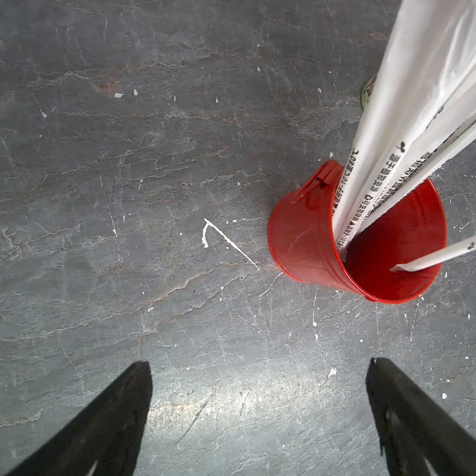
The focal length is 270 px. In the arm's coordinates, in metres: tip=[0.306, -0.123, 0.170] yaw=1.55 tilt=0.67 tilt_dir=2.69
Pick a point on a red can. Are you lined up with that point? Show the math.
Red can: at (304, 242)
Going straight down, the gripper lands at: (205, 310)
Error right in the picture: about 0.061 m
Error up in the picture: about 0.053 m
Picture right, in the arm's axes = (cos(yaw), sin(yaw)) = (cos(1.55), sin(1.55)) = (0.021, 1.000)
Picture up, in the arm's axes = (-sin(yaw), cos(yaw)) = (-1.000, 0.021)
Move = error right * picture right + error up * picture up = 0.061 * (0.021, 1.000) + 0.053 * (-1.000, 0.021) = (-0.052, 0.062) m
New position = tip + move = (0.306, -0.123) + (-0.052, 0.062) = (0.254, -0.061) m
Length of the move = sqrt((-0.052)^2 + 0.062^2) = 0.081 m
Lined up (within 0.02 m)? 0.081 >= 0.02, so no
